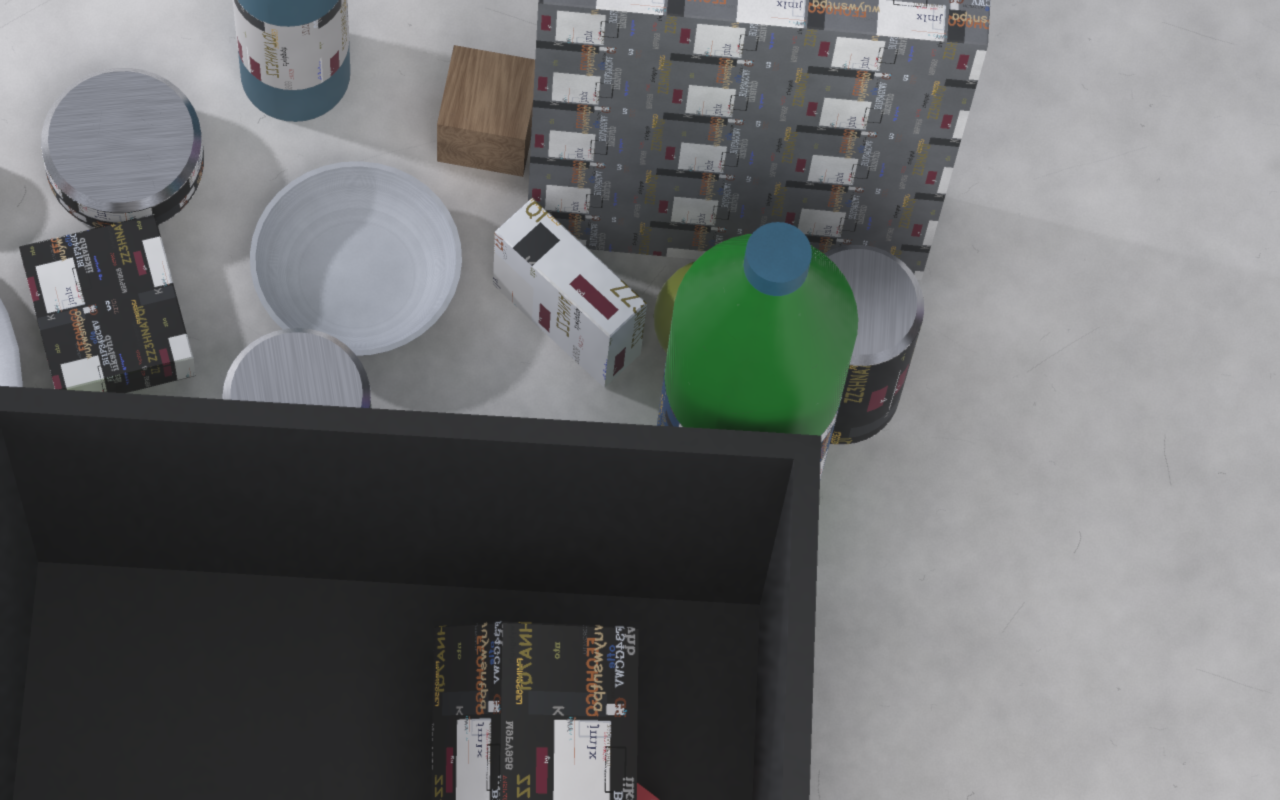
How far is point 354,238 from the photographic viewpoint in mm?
2182

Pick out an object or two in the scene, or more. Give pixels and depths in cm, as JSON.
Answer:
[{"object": "cube", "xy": [486, 111], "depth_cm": 216.5}]

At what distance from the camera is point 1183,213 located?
7.267 ft

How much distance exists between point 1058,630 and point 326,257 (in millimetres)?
436

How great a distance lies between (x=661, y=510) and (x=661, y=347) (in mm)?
198

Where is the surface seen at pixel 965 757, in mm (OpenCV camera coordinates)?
(168, 184, 2097)

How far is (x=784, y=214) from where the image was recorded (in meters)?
2.127

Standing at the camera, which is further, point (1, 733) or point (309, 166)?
point (309, 166)

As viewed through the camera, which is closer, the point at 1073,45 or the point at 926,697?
the point at 926,697

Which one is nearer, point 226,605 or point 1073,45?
point 226,605

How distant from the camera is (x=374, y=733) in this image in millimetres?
2084

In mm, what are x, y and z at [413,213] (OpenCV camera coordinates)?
(-121, -100, 2179)

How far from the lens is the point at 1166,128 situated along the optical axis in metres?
2.233

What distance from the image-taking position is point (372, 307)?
2.168 m

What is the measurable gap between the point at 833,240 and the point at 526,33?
0.218 m

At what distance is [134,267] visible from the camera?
2146 millimetres

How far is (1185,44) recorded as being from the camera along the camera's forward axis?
7.390ft

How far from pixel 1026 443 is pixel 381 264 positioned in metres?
0.357
